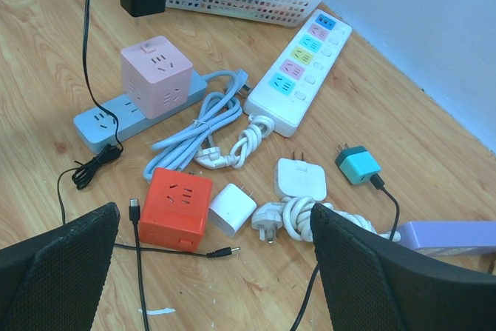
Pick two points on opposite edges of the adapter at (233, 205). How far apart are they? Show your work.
Physical size ≈ 4.7 cm
Edge pixels: (216, 226), (244, 193)
Apparent size = sqrt((244 - 216)^2 + (226 - 193)^2) = 43 px
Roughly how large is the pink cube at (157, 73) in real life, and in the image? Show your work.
Physical size ≈ 7.9 cm
Edge pixels: (145, 41), (170, 109)
Apparent size = sqrt((170 - 145)^2 + (109 - 41)^2) = 72 px
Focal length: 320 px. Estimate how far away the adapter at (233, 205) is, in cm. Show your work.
Depth = focal length * physical size / apparent size = 320 * 4.7 / 43 = 35.0 cm
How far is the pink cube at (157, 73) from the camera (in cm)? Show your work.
Depth = focal length * physical size / apparent size = 320 * 7.9 / 72 = 35.1 cm
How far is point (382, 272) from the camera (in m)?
0.081
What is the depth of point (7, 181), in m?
0.327
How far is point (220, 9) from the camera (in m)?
0.535
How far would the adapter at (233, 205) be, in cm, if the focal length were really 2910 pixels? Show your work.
Depth = focal length * physical size / apparent size = 2910 * 4.7 / 43 = 318.1 cm
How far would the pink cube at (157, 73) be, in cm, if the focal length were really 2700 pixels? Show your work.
Depth = focal length * physical size / apparent size = 2700 * 7.9 / 72 = 296.2 cm
